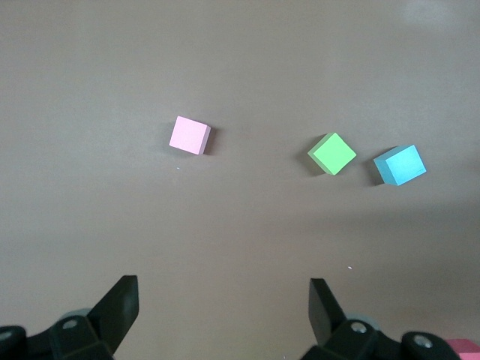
Input: From this photo, how wide is the green cube (cm)?
Output: Roughly 6.6cm
Input: how far away is the green cube from the camera in this shot
In cm, please.
Output: Roughly 56.4cm
Input: I'd like the distance from the camera to the sky blue block. In cm, please.
Output: Roughly 56.3cm
